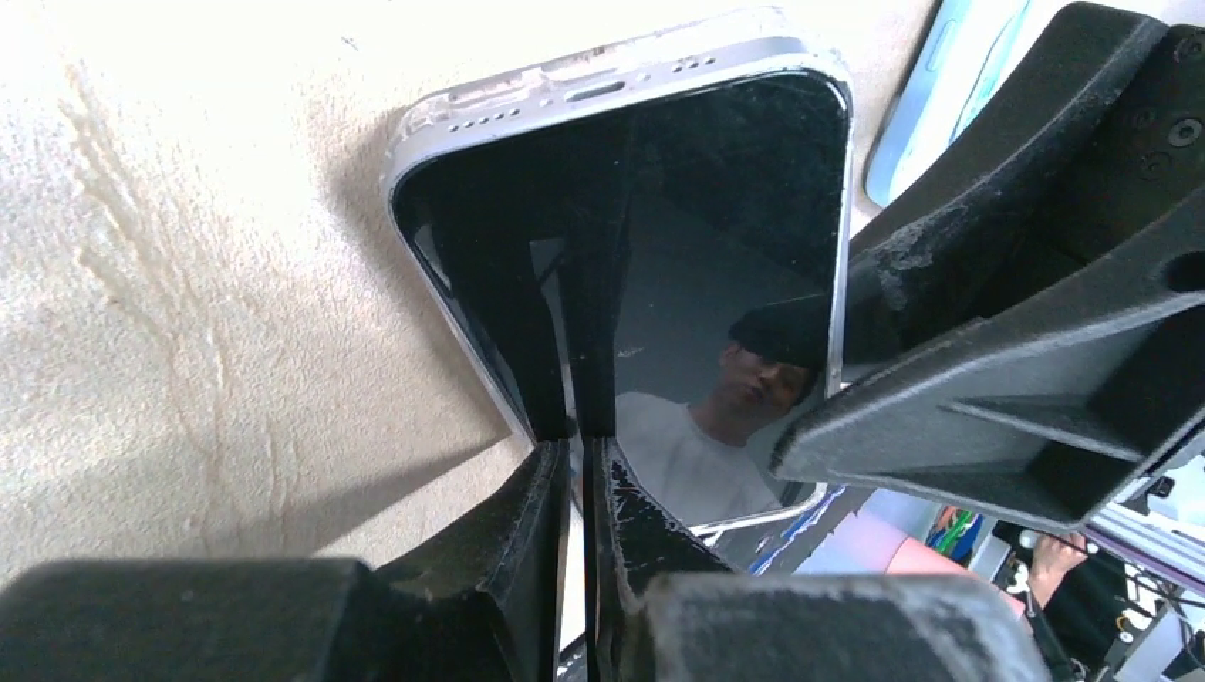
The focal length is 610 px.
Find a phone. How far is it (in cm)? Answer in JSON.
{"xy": [617, 181], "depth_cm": 9.3}
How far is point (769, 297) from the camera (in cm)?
11.4
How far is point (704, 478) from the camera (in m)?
0.157
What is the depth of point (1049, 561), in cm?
125.7
